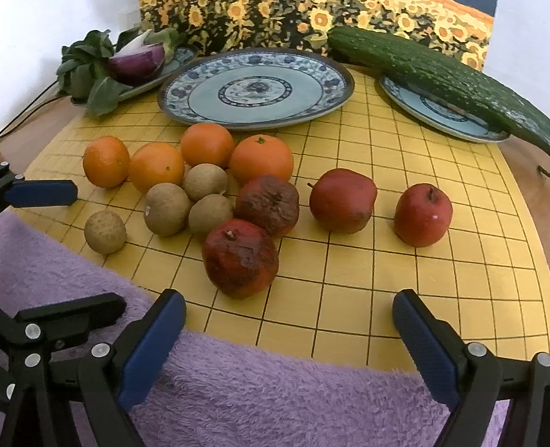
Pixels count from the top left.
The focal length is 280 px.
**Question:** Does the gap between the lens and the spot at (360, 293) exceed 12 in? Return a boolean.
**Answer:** False

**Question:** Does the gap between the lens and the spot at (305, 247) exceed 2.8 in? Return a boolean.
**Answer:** True

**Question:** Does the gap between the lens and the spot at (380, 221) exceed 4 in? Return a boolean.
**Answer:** True

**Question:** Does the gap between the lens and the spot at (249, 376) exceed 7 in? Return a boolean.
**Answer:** False

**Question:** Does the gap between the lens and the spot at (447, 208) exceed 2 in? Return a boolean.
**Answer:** True

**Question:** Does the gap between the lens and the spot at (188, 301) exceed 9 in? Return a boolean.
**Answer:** False

